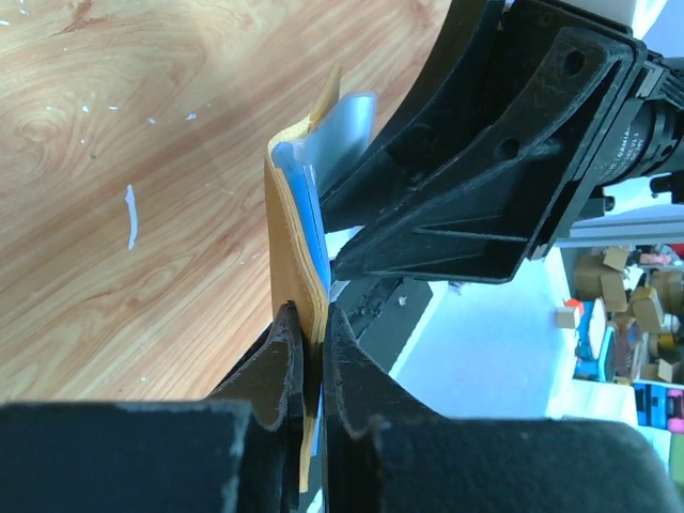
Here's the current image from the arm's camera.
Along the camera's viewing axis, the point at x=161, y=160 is 0.252 meters out.
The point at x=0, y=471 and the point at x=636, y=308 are 4.613 meters apart.
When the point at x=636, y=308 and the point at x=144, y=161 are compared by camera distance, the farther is the point at x=636, y=308.
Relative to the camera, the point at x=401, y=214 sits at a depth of 0.180 meters.
